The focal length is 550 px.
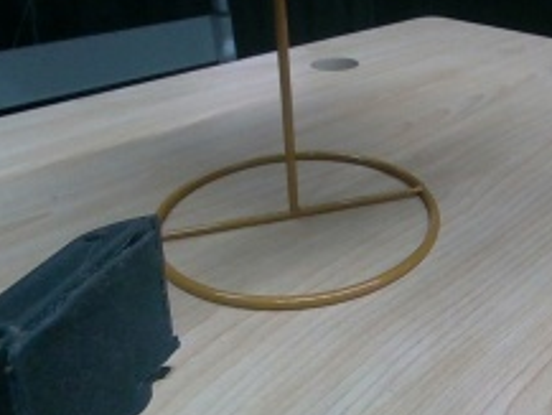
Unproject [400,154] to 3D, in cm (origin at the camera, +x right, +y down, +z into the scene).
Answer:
(8.7, -3.7, 37.9)

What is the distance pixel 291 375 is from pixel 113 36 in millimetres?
1733

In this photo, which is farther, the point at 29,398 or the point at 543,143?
the point at 543,143

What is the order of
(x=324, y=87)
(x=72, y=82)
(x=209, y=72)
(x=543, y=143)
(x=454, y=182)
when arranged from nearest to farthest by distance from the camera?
1. (x=454, y=182)
2. (x=543, y=143)
3. (x=324, y=87)
4. (x=209, y=72)
5. (x=72, y=82)

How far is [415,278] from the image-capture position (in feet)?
0.844

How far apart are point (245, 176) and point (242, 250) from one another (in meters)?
0.086

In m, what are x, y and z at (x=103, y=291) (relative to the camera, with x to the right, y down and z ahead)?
(-0.022, 0.011, 0.077)

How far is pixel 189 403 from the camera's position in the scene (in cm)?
20.9

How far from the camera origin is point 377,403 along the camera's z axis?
0.196m

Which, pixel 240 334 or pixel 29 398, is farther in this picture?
pixel 240 334

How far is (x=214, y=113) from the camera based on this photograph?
0.476 meters

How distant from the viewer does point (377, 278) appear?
254 mm

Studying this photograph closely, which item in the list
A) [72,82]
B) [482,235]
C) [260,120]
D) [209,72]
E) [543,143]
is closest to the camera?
[482,235]

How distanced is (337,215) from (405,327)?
0.098m

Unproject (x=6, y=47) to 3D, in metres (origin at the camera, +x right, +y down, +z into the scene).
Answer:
(-0.805, -0.486, 1.849)

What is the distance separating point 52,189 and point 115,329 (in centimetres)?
32.3

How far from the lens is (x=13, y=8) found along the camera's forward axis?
181.8 centimetres

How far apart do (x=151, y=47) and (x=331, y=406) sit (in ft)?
5.833

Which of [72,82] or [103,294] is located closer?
[103,294]

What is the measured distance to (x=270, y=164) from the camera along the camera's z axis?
1.254 ft

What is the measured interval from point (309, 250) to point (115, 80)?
66.09 inches

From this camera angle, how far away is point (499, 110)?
432mm

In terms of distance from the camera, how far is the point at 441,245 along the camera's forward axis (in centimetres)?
27.9
